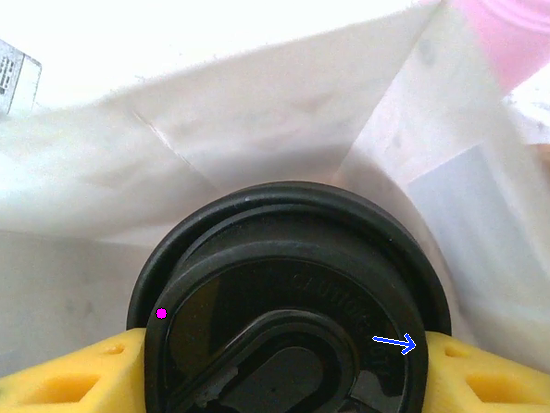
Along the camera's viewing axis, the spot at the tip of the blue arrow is 8 cm out.
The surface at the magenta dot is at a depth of 8 cm.
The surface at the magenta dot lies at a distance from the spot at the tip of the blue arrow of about 6 cm.
